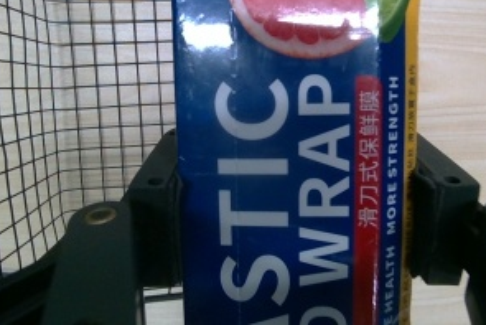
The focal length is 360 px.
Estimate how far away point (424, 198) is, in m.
0.071
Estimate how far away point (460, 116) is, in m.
0.249
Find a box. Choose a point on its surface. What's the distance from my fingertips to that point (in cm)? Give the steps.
Where the fingertips would meet: pixel (284, 151), depth ~ 11.4 cm
Box: pixel (295, 0), depth ~ 6.4 cm
Ahead = object depth - fingertip depth = 6.4 - 11.4 = -5.0 cm
Right of the fingertips ~ -0.2 cm
Down from the fingertips ~ -3.0 cm
Distance = sqrt(ahead**2 + right**2 + down**2) = sqrt((-5.0)**2 + (-0.2)**2 + (-3.0)**2) = 5.8 cm
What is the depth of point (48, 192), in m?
0.222
